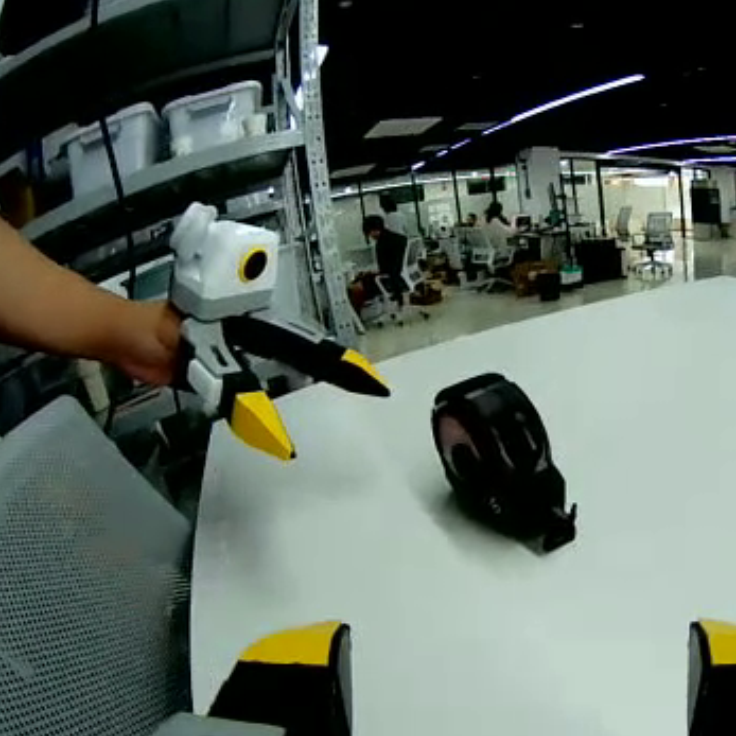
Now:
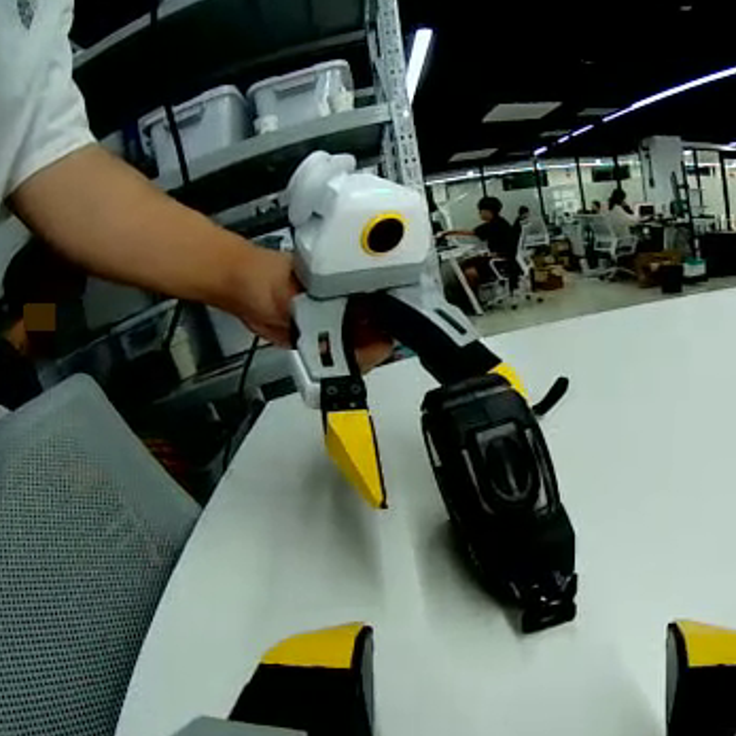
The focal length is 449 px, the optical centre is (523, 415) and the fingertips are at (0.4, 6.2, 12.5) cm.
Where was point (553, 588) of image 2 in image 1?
[558, 517]
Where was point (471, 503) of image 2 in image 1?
[498, 461]
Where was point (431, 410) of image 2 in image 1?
[451, 401]
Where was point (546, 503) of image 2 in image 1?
[546, 458]
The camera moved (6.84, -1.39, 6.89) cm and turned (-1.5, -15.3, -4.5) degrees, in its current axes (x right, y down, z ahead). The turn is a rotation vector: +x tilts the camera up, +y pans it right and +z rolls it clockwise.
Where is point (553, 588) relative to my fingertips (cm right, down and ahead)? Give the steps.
In image 1: (558, 517)
Lens distortion: small
Without the rotation = (558, 517) rotated by (1.5, 15.3, 4.5) degrees = (675, 517)
Shift in x = 675 - 553 = 122 px
Pixels from centre = 675 - 523 = 152 px
Depth = (focal length * move right - pixels from centre * move ahead) / shift = (449 * 6.84 - 152 * 6.89) / 122 = (3071.16 - 1047.28) / 122 = 2023.88 / 122 = 16.6 cm
Right of the camera ~ 1.2 cm
Down from the camera ~ 6.8 cm
From the fingertips = (right, down, depth) - fingertips = (1.2, 6.8, 16.6) - (0.4, 6.2, 12.5) = (0.8, 0.6, 4.1) cm
If I closed now, would that point be between the fingertips? no
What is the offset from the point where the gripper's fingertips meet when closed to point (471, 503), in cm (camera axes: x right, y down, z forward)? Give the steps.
In image 1: (498, 461)
Lens distortion: small
Without the rotation = (498, 461) rotated by (1.5, 15.3, 4.5) degrees = (616, 453)
Shift in x = 616 - 471 = 145 px
Pixels from centre = 616 - 523 = 93 px
Depth = (focal length * move right - pixels from centre * move ahead) / shift = (449 * 6.84 - 93 * 6.89) / 145 = (3071.16 - 640.77) / 145 = 2430.39 / 145 = 16.8 cm
Right of the camera = (x - centre x) * depth / focal length = (471 - 523) * 16.8 / 449 = -1.9 cm
Down from the camera = (y - centre y) * depth / focal length = (503 - 415) * 16.8 / 449 = 3.3 cm
From the fingertips = (right, down, depth) - fingertips = (-1.9, 3.3, 16.8) - (0.4, 6.2, 12.5) = (-2.3, -2.9, 4.3) cm
If I closed now, would that point be between the fingertips? no
